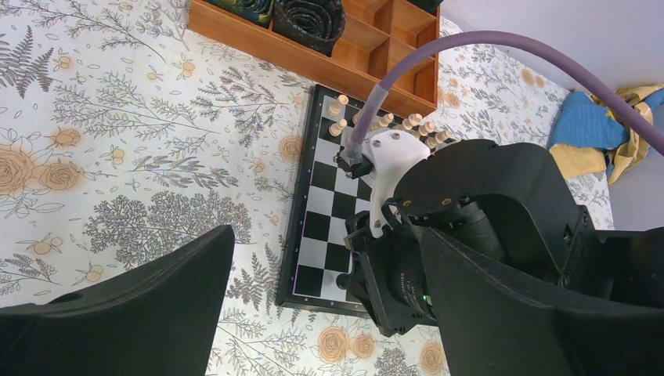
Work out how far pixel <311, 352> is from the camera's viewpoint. roughly 37.4 cm
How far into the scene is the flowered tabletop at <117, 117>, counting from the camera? roughly 34.6 cm
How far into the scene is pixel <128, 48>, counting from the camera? roughly 36.8 cm
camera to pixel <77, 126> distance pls roughly 32.8 cm
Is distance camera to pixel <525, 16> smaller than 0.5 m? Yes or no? no
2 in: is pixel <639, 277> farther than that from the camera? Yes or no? yes
